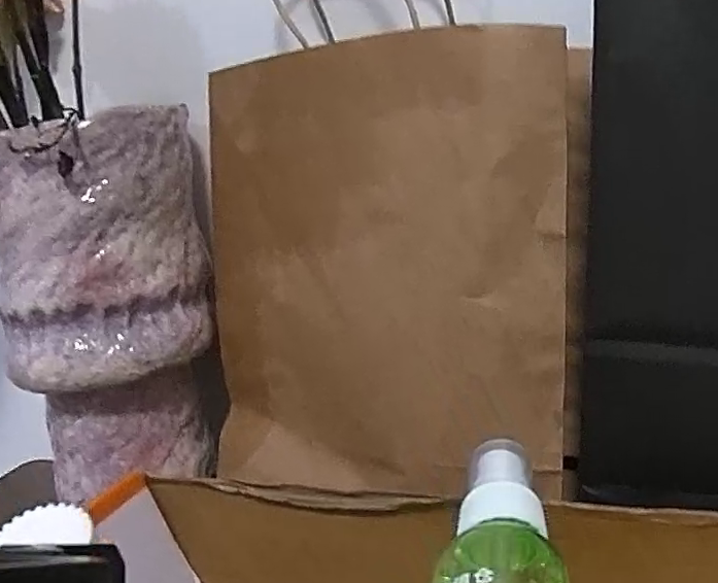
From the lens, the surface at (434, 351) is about 0.369m away.
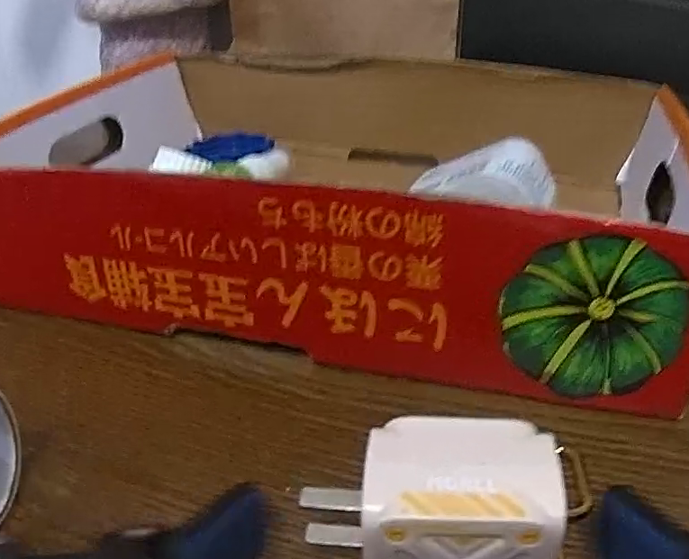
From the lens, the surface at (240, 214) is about 0.216m away.
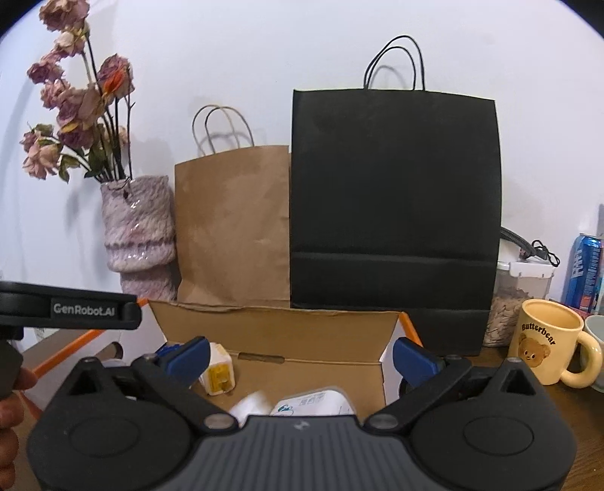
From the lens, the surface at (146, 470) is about 0.036m away.
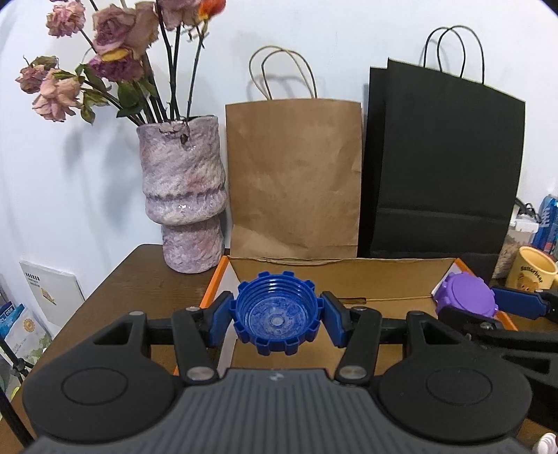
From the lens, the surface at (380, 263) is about 0.323m away.
